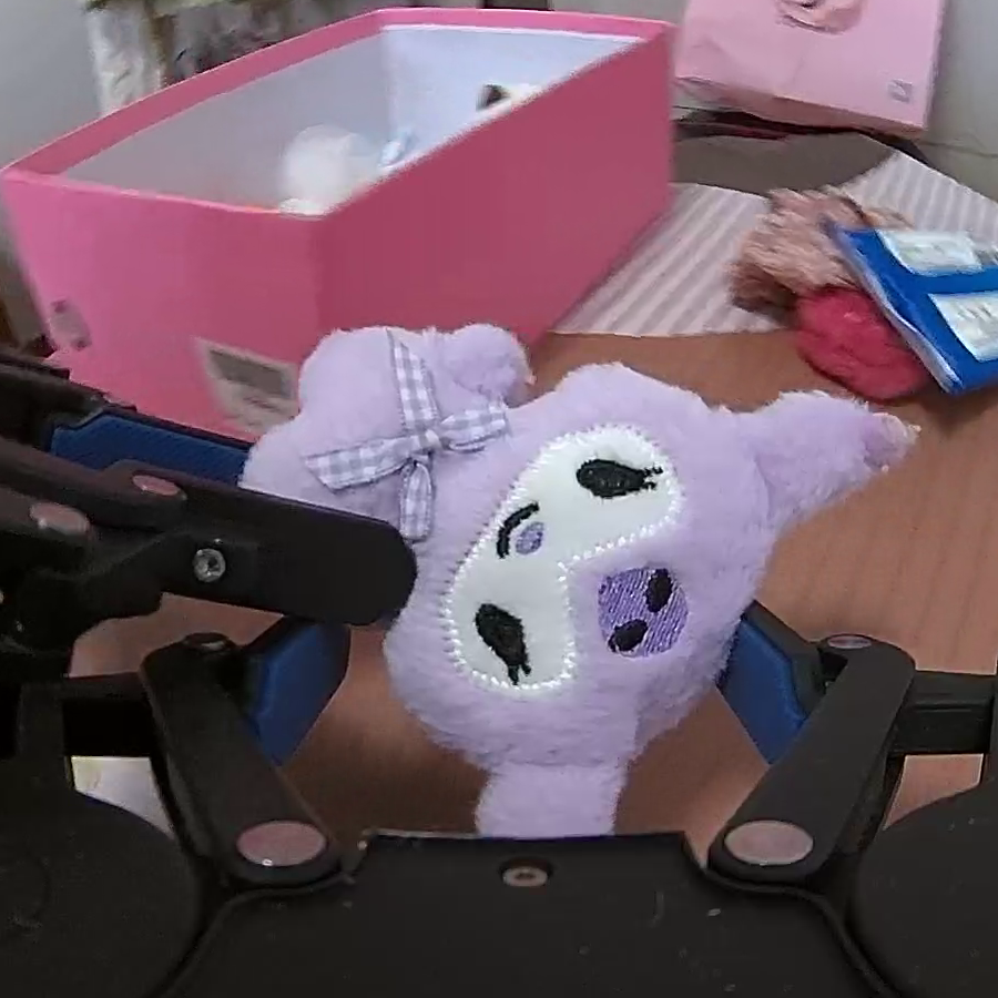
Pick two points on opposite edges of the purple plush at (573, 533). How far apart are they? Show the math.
Actual size ≈ 8.4 cm
Endpoints: (326, 341), (726, 653)
Apparent size = √((726 − 326)² + (653 − 341)²) = 507 px
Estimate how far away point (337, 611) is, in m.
0.120
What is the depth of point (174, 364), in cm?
29.4
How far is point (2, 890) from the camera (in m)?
0.045
